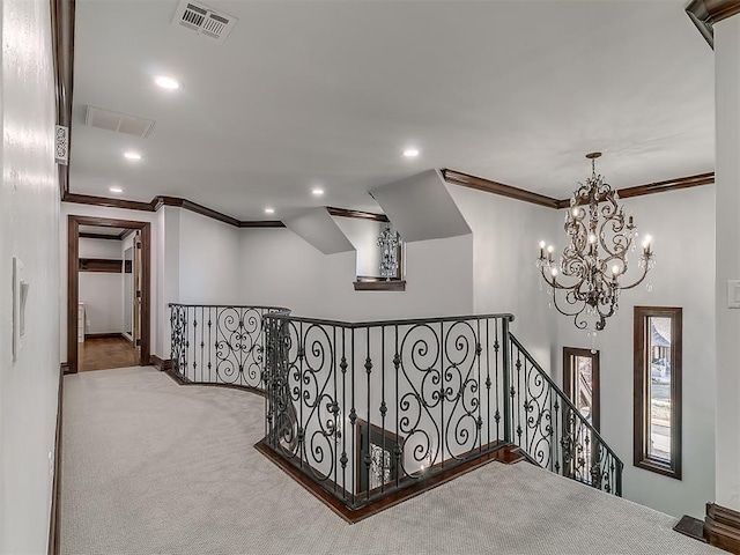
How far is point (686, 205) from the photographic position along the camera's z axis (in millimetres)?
4773

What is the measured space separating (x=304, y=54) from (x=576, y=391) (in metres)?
5.40

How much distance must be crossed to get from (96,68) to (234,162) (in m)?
1.74

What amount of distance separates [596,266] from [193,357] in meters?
5.35

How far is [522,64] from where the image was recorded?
2.32 m

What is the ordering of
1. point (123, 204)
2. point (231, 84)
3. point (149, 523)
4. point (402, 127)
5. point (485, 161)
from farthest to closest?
1. point (123, 204)
2. point (485, 161)
3. point (402, 127)
4. point (231, 84)
5. point (149, 523)

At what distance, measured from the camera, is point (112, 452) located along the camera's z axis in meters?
2.92

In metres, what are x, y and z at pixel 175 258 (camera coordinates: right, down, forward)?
(-2.68, -0.26, 5.81)

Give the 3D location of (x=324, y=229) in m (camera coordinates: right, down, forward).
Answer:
(-0.70, -0.74, 6.49)

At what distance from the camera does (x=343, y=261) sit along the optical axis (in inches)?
263

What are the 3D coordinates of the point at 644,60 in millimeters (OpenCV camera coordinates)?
(1487, -1174, 2287)

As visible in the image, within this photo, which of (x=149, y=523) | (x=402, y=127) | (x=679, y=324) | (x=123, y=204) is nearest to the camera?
(x=149, y=523)

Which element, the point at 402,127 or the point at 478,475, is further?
the point at 402,127

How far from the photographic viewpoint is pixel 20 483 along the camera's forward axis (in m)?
0.83

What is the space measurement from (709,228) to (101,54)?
18.7 ft

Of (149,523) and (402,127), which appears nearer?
(149,523)

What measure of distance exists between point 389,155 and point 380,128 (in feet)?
2.02

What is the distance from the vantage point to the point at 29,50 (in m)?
0.88

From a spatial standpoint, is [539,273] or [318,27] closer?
[318,27]

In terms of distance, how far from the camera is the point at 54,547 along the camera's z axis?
5.68 ft

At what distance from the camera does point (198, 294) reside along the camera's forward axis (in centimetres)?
625

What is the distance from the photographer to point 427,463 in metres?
5.21

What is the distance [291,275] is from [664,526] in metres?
6.23
